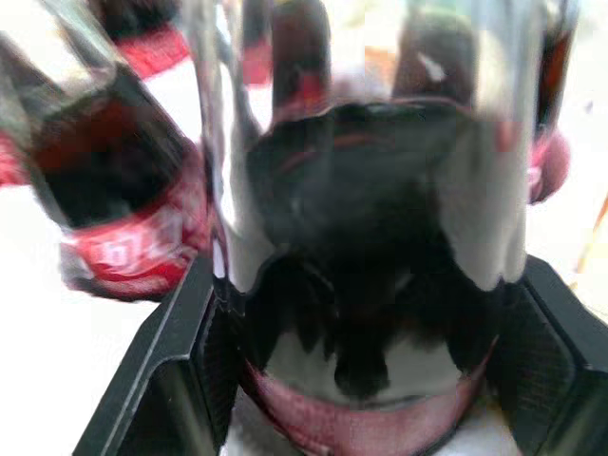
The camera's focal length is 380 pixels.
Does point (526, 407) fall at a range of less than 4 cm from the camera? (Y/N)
N
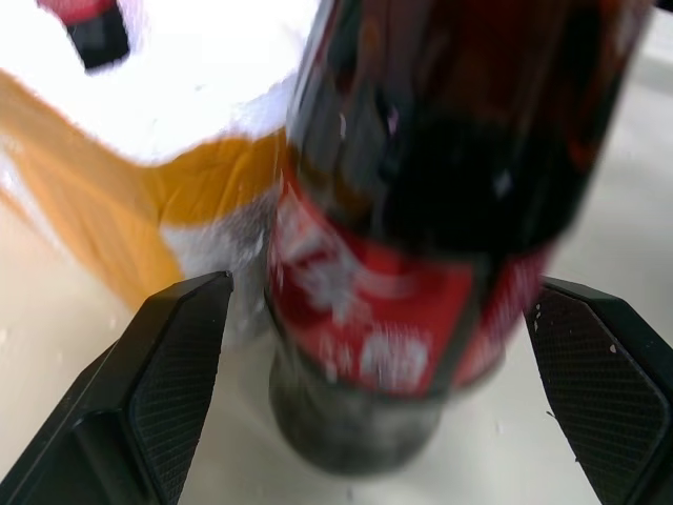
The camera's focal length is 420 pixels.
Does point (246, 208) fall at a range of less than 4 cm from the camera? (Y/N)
N
